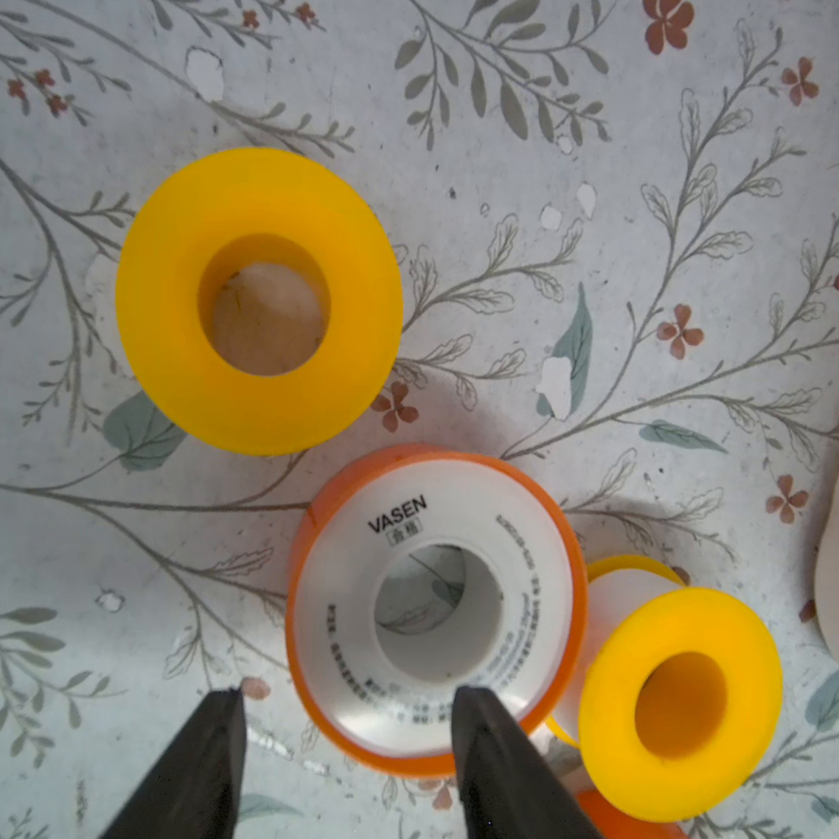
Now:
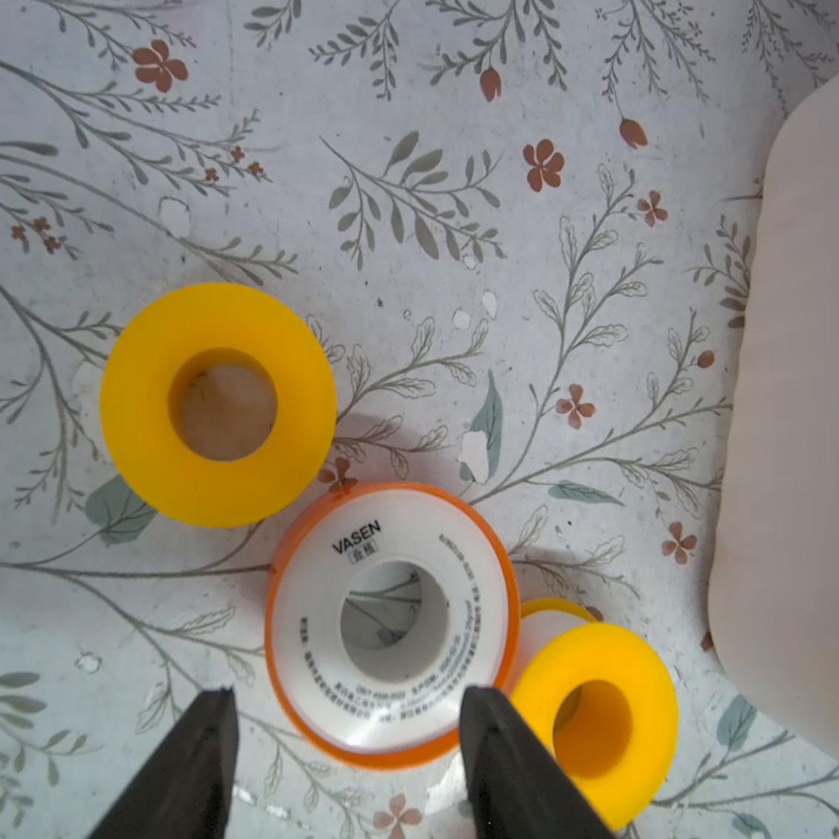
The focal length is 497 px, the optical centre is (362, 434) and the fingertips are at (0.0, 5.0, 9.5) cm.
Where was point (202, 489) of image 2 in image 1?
[237, 409]
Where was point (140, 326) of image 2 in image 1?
[164, 199]
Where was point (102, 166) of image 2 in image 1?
[115, 4]
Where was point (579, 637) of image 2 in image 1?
[673, 604]
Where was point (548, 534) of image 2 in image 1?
[635, 483]
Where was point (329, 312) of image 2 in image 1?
[391, 203]
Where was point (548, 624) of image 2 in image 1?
[631, 586]
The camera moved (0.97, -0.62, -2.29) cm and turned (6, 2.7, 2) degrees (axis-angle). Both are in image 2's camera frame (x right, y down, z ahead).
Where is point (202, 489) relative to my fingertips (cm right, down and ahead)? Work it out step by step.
Same point in image 1: (237, 409)
Lens distortion: small, but non-square pixels can throw off triangulation
Depth ≈ 12.3 cm
Right of the camera = (x - centre x) × depth / focal length = (202 - 362) × 12.3 / 497 = -4.0 cm
Down from the camera = (y - centre y) × depth / focal length = (489 - 434) × 12.3 / 497 = 1.4 cm
From the fingertips = (right, down, depth) - fingertips = (-4.0, 1.4, 12.3) - (0.0, 5.0, 9.5) = (-4.0, -3.6, 2.8) cm
Between the fingers? no
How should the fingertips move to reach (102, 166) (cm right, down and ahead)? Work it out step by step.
Same point in image 1: (115, 4)
Lens distortion: small
Corrected for the turn = (115, 4) rotated by (-6, -2.7, -2) degrees = (93, 87)
Disparity in y = 87 - 166 = -79 px
Pixels from centre = 87 - 434 = -347 px
Depth = (focal length × move down - pixels from centre × move ahead) / disparity = (497 × (-0.62) - (-347) × (-2.29)) / (-79) = (-308.14 - 794.63) / (-79) = -1102.77 / (-79) = 14.0 cm
Right of the camera ≈ -7.4 cm
Down from the camera ≈ -7.1 cm
From the fingertips = (right, down, depth) - fingertips = (-7.4, -7.1, 14.0) - (0.0, 5.0, 9.5) = (-7.4, -12.1, 4.5) cm
Between the fingers? no
